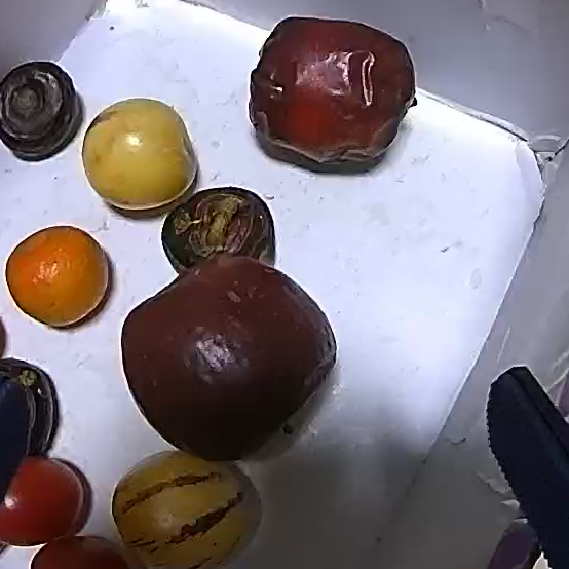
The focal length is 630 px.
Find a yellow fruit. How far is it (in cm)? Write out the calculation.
Location: (138, 154)
Opposite edges: (119, 100), (156, 212)
Apparent size = sqrt((156 - 119)**2 + (212 - 100)**2) = 118 px
True size ~ 4.6 cm
Depth = focal length * true size / apparent size = 630 * 4.6 / 118 = 24.6 cm
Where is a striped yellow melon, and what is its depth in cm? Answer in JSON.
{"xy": [187, 511], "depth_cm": 17.7}
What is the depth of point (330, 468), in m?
0.213
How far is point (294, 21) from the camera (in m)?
0.237
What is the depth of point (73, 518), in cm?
20.2
